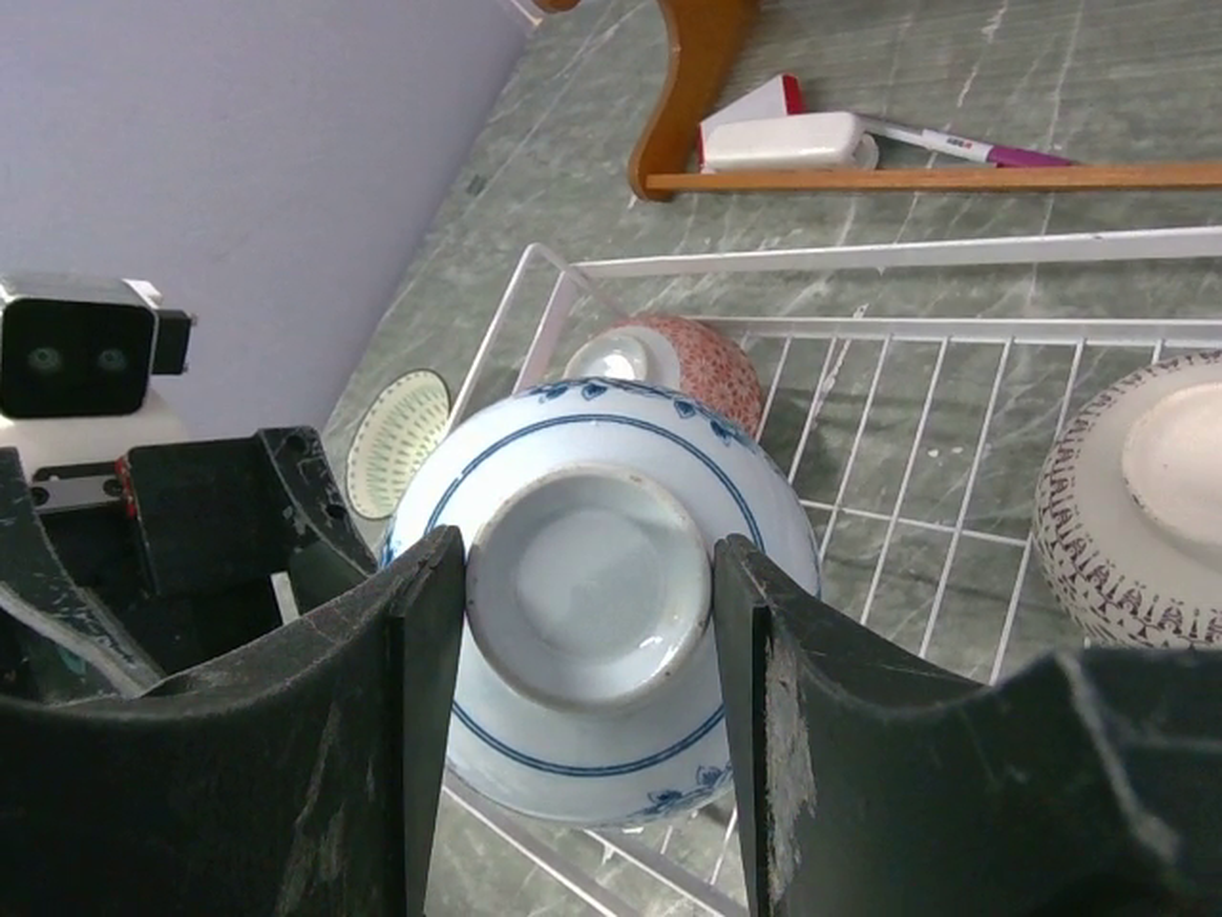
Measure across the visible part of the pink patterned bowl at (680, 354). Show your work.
Real size ≈ 8.6 cm
Edges: (595, 338), (759, 388)
Apparent size = √((759 − 595)² + (388 − 338)²) = 171 px
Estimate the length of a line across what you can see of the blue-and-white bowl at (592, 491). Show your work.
Real size ≈ 9.6 cm
Edges: (494, 799), (678, 394)
Apparent size = √((678 − 494)² + (799 − 394)²) = 445 px
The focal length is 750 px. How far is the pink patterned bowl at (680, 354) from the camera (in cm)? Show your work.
Depth = focal length × real size / apparent size = 750 × 8.6 / 171 = 37.7 cm
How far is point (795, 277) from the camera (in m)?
0.450
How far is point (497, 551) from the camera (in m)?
0.143
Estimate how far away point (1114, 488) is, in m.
0.224
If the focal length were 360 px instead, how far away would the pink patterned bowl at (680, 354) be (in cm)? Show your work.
Depth = focal length × real size / apparent size = 360 × 8.6 / 171 = 18.1 cm
